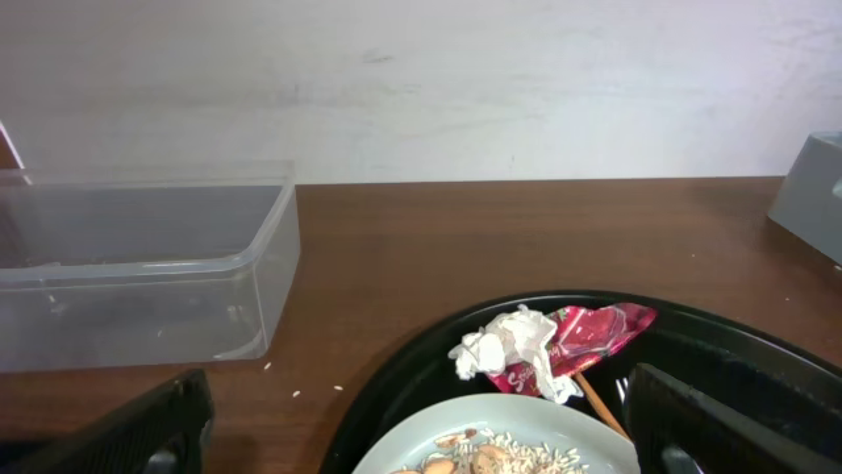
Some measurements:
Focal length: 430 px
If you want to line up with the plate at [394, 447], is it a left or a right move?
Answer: Left
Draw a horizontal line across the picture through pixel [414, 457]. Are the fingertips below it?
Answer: No
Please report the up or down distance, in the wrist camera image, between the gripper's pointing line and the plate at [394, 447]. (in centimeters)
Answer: Down: 14.1 cm
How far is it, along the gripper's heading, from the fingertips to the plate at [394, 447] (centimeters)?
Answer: Approximately 9.4 cm
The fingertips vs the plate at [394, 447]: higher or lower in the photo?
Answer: Higher
